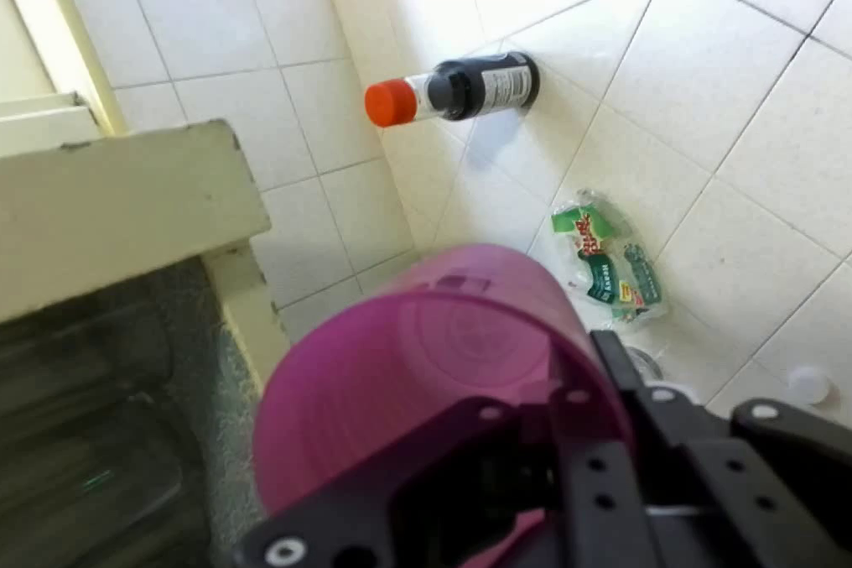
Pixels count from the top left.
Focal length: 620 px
After a quarter turn to the right, which edge would the plastic packet at <608, 275> be closer to, the top or bottom? Answer: bottom
Suppose a robot must pull the plastic packet at <608, 275>, not push it, so it ends up further off-centre in the image. Which side of the plastic packet at <608, 275> should the gripper hold, right or left? Answer: right
Turn the image a quarter turn counterclockwise. Which of the plastic bottle at <474, 86> or the plastic packet at <608, 275> would then be further right? Answer: the plastic packet
